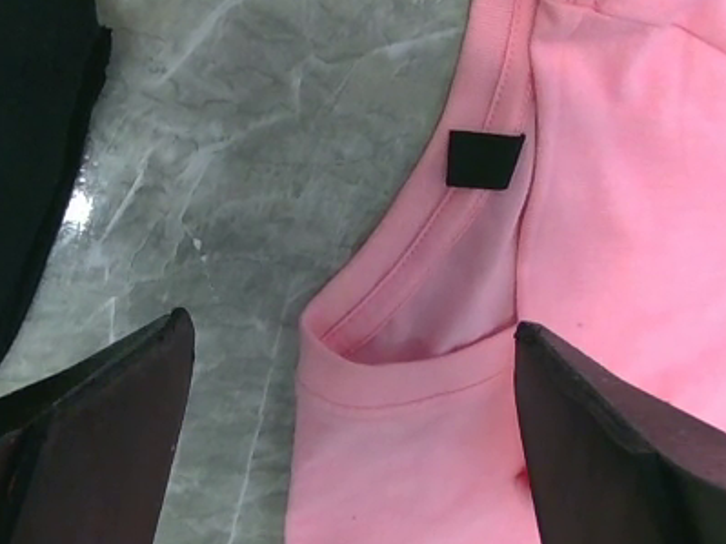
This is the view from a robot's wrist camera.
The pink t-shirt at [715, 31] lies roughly 0.141 m from the fingertips.
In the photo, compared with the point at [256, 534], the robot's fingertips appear higher.
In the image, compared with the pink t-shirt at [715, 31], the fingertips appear lower.
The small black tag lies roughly 0.077 m from the fingertips.
